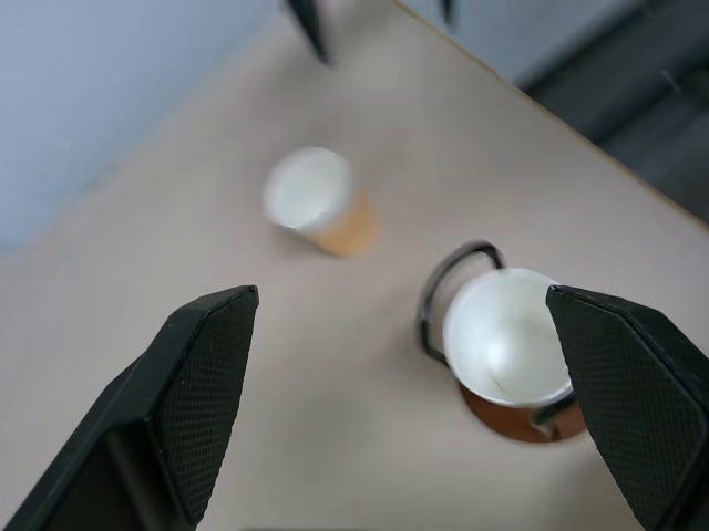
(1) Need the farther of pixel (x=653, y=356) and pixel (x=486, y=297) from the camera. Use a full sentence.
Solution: Comparing pixel (x=653, y=356) with pixel (x=486, y=297), the object at greater depth is pixel (x=486, y=297).
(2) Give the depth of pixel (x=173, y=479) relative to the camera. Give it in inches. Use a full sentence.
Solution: Along the camera's viewing axis, pixel (x=173, y=479) is 2.5 in out.
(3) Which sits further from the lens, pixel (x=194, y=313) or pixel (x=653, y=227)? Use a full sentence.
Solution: Checking pixel (x=653, y=227) against pixel (x=194, y=313), the farther from the camera turns out to be pixel (x=653, y=227).
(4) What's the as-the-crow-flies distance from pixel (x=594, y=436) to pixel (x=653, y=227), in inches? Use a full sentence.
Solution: As the crow flies, pixel (x=594, y=436) to pixel (x=653, y=227) is 11.2 in.
